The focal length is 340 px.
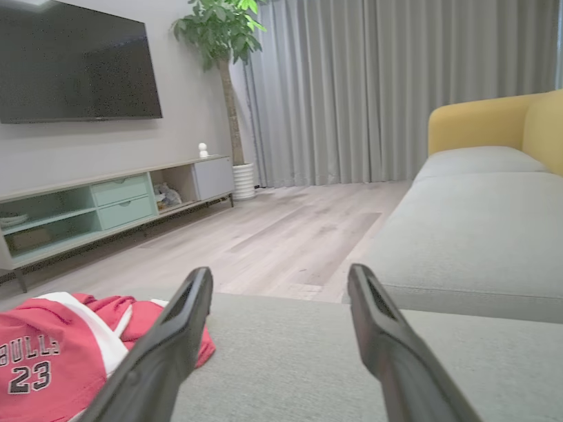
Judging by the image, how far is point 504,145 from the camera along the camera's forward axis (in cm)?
238.5

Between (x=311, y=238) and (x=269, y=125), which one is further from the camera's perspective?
(x=269, y=125)

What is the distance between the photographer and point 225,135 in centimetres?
372.8

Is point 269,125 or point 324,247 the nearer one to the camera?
point 324,247

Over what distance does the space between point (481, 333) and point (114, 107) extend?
2723 mm

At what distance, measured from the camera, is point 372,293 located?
9.3 cm

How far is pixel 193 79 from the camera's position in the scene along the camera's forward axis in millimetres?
3343

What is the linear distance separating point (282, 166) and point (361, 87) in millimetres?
1197

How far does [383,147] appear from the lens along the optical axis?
142.10 inches

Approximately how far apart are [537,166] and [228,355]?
1661mm

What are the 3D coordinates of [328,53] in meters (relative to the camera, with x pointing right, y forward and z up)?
(0.480, 3.664, 1.597)

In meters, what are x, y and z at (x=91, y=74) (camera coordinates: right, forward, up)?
(-1.282, 2.361, 0.916)

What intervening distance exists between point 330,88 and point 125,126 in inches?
82.41

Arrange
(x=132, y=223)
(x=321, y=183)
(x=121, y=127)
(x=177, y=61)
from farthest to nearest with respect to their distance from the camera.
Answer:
(x=321, y=183) > (x=177, y=61) > (x=121, y=127) > (x=132, y=223)

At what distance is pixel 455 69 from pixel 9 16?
3335 mm

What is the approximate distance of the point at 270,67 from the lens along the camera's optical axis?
155.83 inches

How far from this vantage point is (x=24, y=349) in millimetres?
319

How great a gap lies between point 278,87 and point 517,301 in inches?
149.75

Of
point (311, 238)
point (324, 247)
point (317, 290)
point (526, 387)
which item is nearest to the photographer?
point (526, 387)

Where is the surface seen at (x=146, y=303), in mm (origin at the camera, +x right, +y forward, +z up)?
(-169, 412, -115)

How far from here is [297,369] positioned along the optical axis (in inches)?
12.43

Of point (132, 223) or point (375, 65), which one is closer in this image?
point (132, 223)

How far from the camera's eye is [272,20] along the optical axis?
3.850 metres
